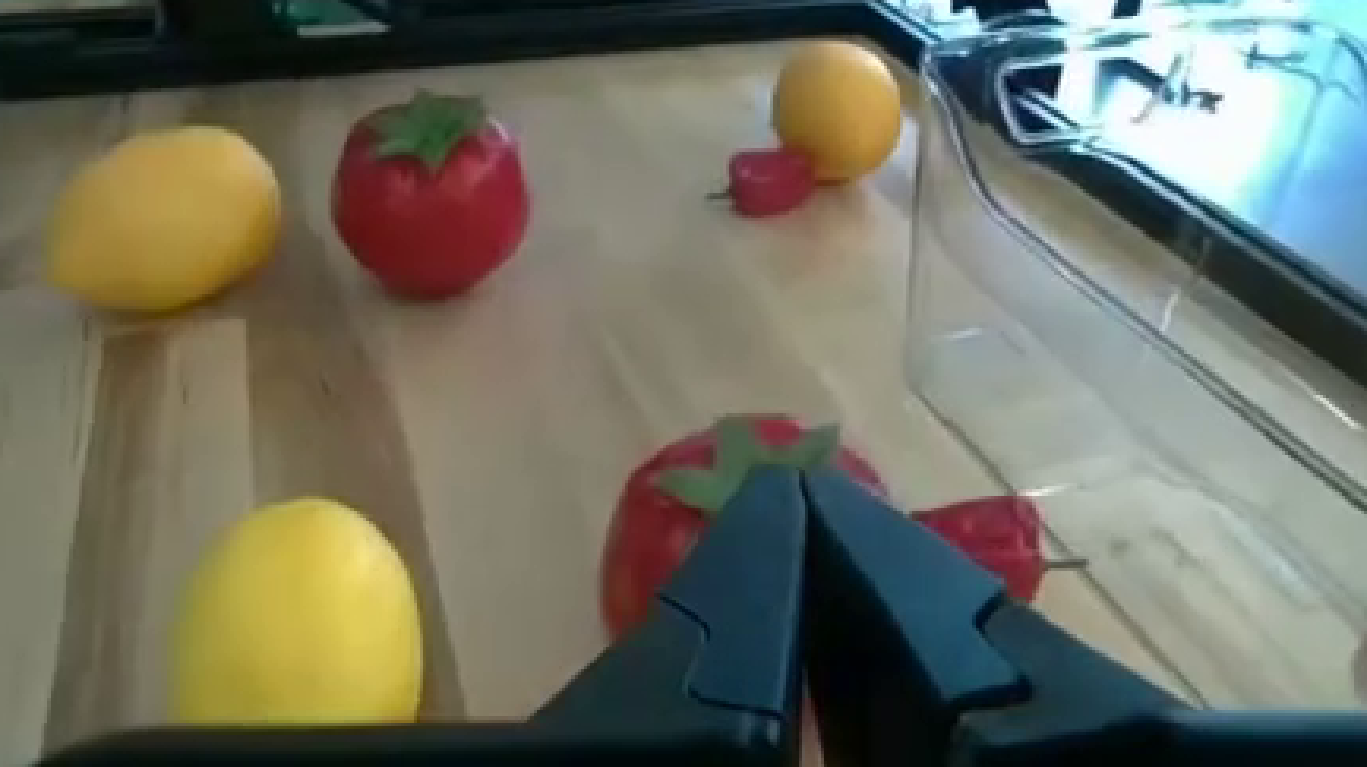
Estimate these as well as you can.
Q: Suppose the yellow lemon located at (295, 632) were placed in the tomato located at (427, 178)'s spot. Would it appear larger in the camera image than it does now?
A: no
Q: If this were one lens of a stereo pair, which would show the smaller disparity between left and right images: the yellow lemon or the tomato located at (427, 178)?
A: the tomato
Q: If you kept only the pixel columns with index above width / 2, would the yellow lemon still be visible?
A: no
